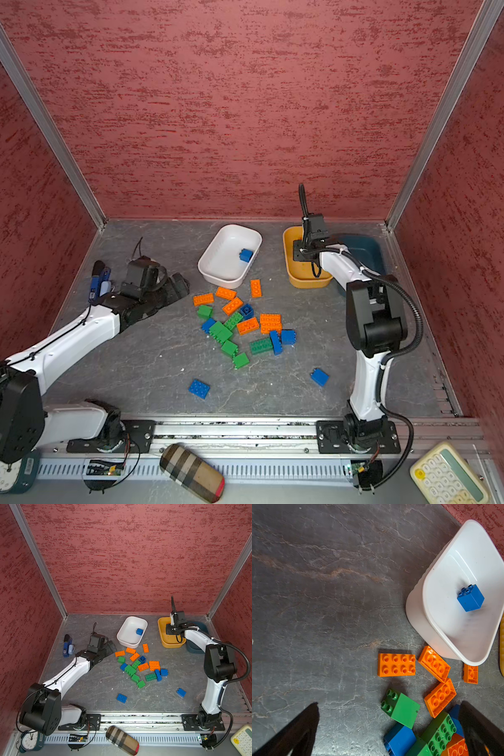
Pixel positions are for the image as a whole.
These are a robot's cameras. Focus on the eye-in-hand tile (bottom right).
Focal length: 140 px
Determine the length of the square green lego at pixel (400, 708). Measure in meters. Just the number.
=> 0.050
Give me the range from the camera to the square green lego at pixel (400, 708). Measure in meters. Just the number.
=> 0.192
